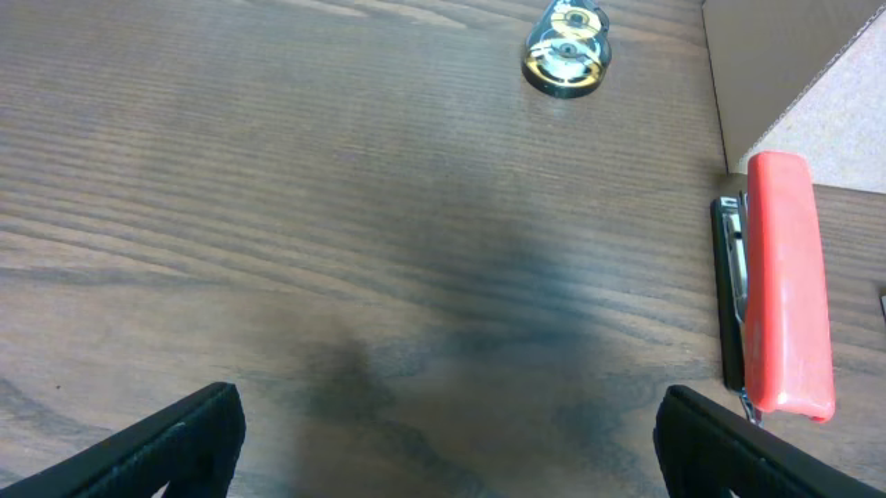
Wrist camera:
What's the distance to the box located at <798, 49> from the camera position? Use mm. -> It's roughly 182 mm from the lens.
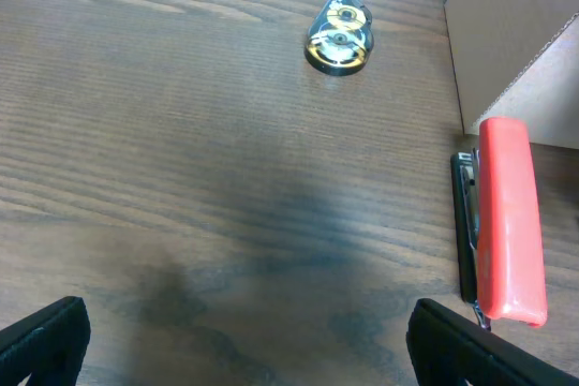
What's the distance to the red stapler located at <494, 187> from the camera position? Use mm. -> It's roughly 164 mm from the lens.
